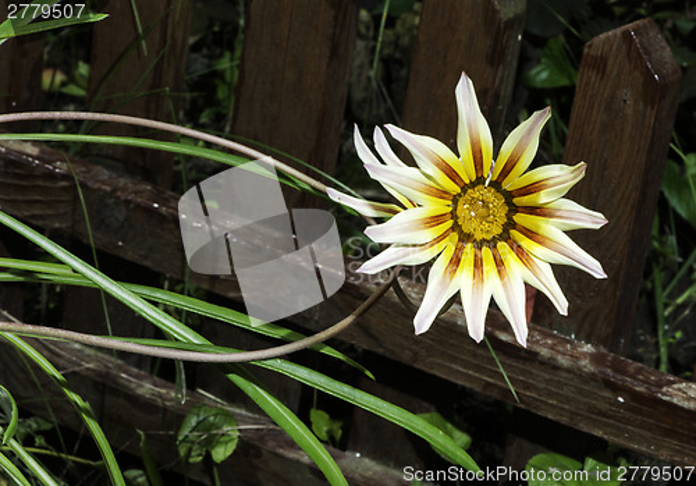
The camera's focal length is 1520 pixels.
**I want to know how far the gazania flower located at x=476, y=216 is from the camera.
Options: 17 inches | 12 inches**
17 inches

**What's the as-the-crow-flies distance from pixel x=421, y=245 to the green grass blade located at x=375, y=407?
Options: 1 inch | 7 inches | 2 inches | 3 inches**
3 inches

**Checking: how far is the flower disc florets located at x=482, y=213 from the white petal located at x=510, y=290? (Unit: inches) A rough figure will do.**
1 inch.

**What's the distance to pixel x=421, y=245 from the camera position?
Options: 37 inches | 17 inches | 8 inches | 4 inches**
17 inches

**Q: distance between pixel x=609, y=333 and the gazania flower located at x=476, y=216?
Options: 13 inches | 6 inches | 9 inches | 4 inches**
9 inches

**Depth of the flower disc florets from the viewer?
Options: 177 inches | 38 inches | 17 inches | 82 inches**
17 inches

